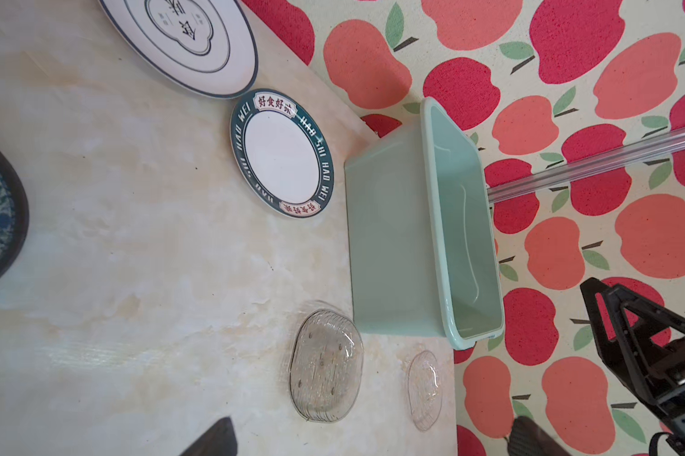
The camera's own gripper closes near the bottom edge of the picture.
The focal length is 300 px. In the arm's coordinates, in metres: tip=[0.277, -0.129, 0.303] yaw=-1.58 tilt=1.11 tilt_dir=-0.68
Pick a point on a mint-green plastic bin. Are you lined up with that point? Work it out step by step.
Mint-green plastic bin: pixel (424, 266)
Going straight down, the gripper lands at: (109, 389)
Offset right in the picture ~ 0.290 m
Offset up in the picture ~ 0.142 m
Picture right, in the arm's axes = (cos(yaw), sin(yaw)) = (cos(-1.58), sin(-1.58)) = (-0.009, -1.000)
Picture up, in the arm's axes = (-sin(yaw), cos(yaw)) = (1.000, -0.009)
Move = offset right * picture right + offset up * picture up = 0.290 * (-0.009, -1.000) + 0.142 * (1.000, -0.009) = (0.139, -0.291) m
Target = tip + move = (0.277, -0.129) + (0.139, -0.291) = (0.416, -0.420) m
Length of the move = sqrt(0.139**2 + (-0.291)**2) = 0.322 m
Lined up (within 0.02 m)? 0.322 >= 0.02, so no
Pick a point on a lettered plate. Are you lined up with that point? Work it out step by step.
Lettered plate: pixel (277, 138)
Going straight down, the gripper lands at: (109, 389)
Offset right in the picture ~ 0.131 m
Offset up in the picture ~ 0.322 m
Picture right, in the arm's axes = (cos(yaw), sin(yaw)) = (cos(-1.58), sin(-1.58)) = (-0.009, -1.000)
Picture up, in the arm's axes = (-sin(yaw), cos(yaw)) = (1.000, -0.009)
Move = offset right * picture right + offset up * picture up = 0.131 * (-0.009, -1.000) + 0.322 * (1.000, -0.009) = (0.321, -0.134) m
Target = tip + move = (0.277, -0.129) + (0.321, -0.134) = (0.598, -0.263) m
Length of the move = sqrt(0.321**2 + (-0.134)**2) = 0.348 m
Lined up (within 0.02 m)? 0.348 >= 0.02, so no
